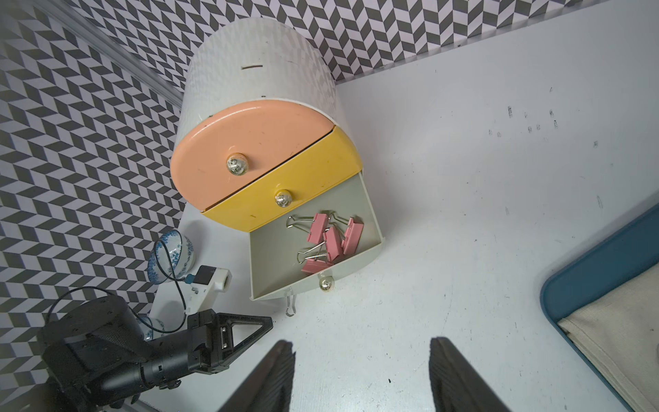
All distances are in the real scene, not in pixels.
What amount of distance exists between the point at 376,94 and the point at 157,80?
64.3 cm

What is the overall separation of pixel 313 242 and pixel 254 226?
0.327ft

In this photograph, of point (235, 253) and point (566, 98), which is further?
point (235, 253)

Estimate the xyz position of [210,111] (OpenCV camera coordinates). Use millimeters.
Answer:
(-130, -95, 231)

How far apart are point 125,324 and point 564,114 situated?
0.62 m

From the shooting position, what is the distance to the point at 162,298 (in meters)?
0.54

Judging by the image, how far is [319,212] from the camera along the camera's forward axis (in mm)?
408

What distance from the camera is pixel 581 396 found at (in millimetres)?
235

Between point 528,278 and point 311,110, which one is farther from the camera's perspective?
point 528,278

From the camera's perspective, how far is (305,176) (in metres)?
0.31

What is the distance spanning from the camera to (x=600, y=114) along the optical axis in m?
0.30

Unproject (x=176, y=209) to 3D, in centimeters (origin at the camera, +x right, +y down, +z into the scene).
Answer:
(-52.0, -0.9, 73.4)

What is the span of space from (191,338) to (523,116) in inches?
21.79

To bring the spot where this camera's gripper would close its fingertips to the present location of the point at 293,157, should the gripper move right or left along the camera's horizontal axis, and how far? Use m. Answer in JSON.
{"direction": "left", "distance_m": 0.061}

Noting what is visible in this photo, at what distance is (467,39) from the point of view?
0.45 metres

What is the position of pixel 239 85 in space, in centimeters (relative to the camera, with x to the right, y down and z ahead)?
(-10.5, -12.5, 24.1)

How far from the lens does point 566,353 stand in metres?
0.25

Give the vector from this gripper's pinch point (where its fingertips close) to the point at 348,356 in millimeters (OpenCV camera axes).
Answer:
(8, 145, 243)

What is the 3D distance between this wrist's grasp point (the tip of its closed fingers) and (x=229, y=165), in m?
0.23

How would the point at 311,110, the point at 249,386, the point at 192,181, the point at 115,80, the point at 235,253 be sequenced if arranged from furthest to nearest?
the point at 115,80 > the point at 235,253 > the point at 192,181 > the point at 311,110 > the point at 249,386

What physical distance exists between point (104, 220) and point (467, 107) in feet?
2.78

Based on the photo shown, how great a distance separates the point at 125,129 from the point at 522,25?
3.054 feet

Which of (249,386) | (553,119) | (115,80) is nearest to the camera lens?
(249,386)

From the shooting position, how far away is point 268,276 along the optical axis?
1.245 feet

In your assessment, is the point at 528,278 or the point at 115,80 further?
the point at 115,80

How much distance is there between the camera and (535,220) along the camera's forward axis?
0.977ft

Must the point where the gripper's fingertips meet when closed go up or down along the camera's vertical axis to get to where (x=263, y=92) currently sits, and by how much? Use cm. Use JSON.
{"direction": "up", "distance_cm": 16.6}
